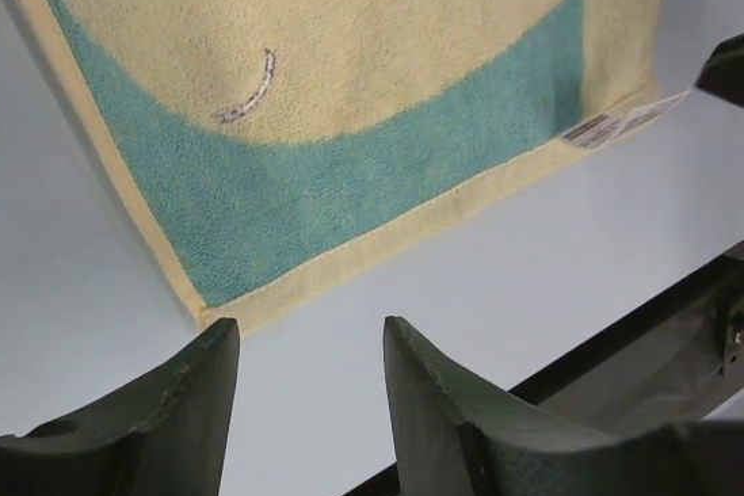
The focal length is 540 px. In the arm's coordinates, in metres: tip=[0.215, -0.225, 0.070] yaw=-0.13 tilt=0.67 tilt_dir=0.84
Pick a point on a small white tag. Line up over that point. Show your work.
Small white tag: pixel (622, 119)
Where the gripper would land: (251, 251)
Offset right in the image ≈ 0.180 m
Offset up in the image ≈ 0.035 m
Image right, in the arm's axes = (cos(yaw), sin(yaw)) = (cos(-0.13), sin(-0.13)) = (0.992, -0.130)
Image up, in the arm's axes = (-sin(yaw), cos(yaw)) = (0.130, 0.992)
Move = offset right × image right + offset up × image up = 0.180 × (0.992, -0.130) + 0.035 × (0.130, 0.992) = (0.183, 0.011) m
New position = tip + move = (0.215, -0.225) + (0.183, 0.011) = (0.398, -0.214) m
Distance to move = √(0.183² + 0.011²) = 0.183 m
Lined up already (within 0.02 m)? 0.183 ≥ 0.02, so no
